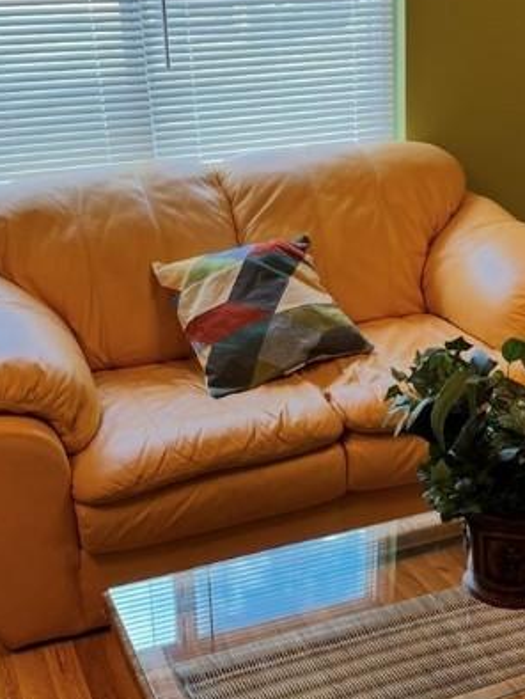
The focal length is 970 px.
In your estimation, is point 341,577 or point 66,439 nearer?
point 341,577

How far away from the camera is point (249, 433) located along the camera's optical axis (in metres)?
2.11

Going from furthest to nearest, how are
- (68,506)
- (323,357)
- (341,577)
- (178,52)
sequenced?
(178,52)
(323,357)
(68,506)
(341,577)

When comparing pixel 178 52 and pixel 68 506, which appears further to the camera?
pixel 178 52

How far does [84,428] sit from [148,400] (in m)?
0.25

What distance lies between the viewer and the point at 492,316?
8.14 ft

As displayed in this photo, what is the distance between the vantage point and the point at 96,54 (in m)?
2.82

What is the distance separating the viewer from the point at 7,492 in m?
1.99

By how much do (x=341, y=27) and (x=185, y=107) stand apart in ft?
1.76

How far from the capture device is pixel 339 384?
232cm

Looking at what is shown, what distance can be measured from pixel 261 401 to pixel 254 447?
0.16m

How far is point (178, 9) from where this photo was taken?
9.37ft

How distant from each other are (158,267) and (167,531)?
776mm

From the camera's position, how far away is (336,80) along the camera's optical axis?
3069mm

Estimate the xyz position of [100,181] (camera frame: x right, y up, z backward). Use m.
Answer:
(-0.42, 0.43, -2.64)

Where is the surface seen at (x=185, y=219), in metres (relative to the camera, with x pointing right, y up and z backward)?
(-0.20, 0.34, -2.65)

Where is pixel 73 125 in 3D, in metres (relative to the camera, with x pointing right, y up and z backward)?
(-0.53, 0.62, -2.86)

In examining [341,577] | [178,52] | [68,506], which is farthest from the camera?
[178,52]

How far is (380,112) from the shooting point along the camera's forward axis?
3.14 m

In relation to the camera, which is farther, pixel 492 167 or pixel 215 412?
pixel 492 167

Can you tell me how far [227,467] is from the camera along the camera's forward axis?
2.11 metres

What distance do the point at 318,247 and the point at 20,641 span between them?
1.31 m

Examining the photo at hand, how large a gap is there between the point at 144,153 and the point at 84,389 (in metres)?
1.07
